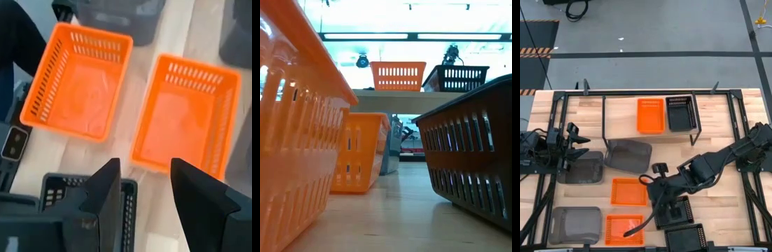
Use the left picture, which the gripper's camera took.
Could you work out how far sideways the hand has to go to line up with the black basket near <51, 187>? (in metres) Left by 0.104 metres
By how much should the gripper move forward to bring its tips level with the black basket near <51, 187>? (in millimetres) 139 millimetres
